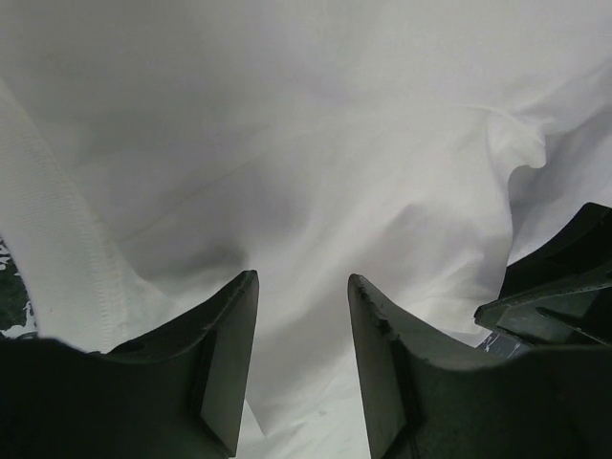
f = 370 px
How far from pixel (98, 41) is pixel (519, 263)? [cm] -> ~26.9 centimetres
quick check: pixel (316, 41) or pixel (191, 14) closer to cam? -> pixel (191, 14)
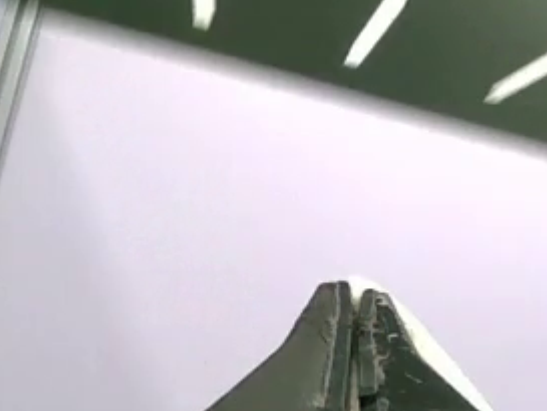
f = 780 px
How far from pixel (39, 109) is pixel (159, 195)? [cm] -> ~16.2 centimetres
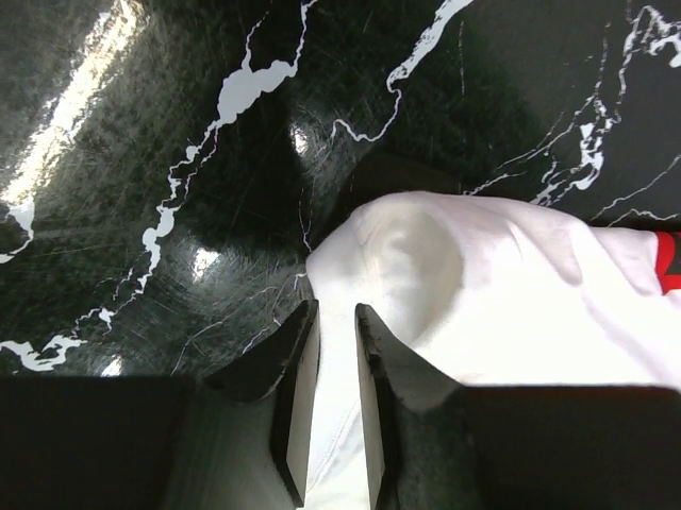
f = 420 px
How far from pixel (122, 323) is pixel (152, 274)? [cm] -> ~2.5 centimetres
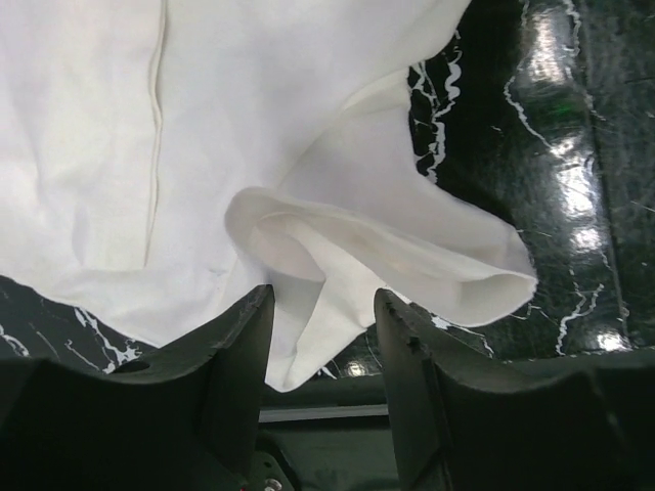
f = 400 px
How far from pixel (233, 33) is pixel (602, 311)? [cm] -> ~20.7 centimetres
